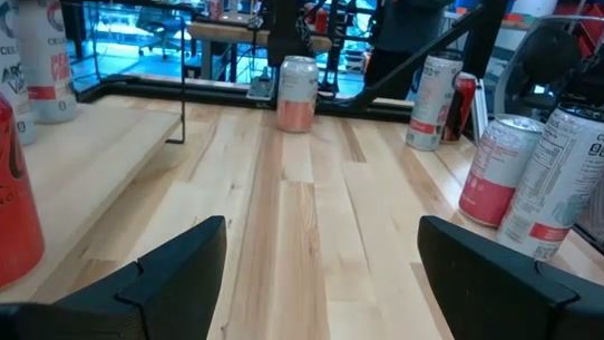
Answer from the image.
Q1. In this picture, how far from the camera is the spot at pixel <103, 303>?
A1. 57 millimeters

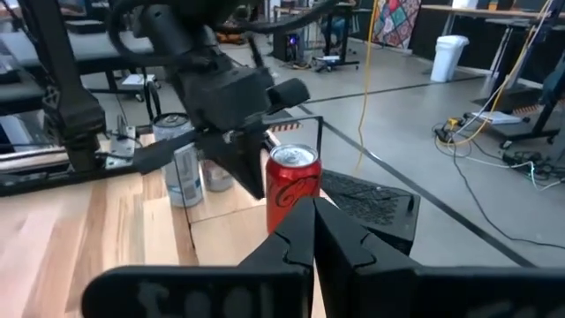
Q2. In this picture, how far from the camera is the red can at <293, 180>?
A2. 320 millimeters

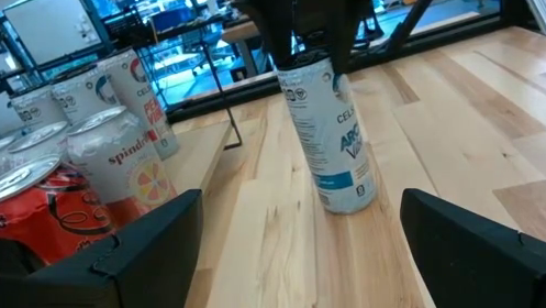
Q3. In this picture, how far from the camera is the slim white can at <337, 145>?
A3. 312 millimeters

